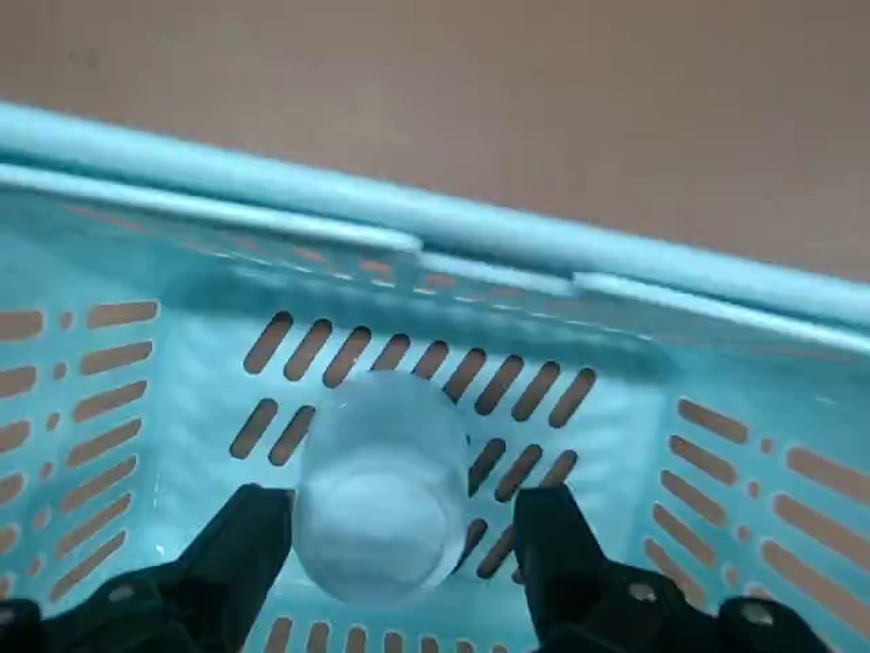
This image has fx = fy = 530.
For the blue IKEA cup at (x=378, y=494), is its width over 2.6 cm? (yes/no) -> Yes.
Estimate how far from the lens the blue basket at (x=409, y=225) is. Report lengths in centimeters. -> It's about 9.5 cm away.
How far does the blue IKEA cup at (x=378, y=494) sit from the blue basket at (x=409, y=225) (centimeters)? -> Roughly 9.3 cm.
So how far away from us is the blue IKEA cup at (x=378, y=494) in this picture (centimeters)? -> I'd say 15.7 cm.
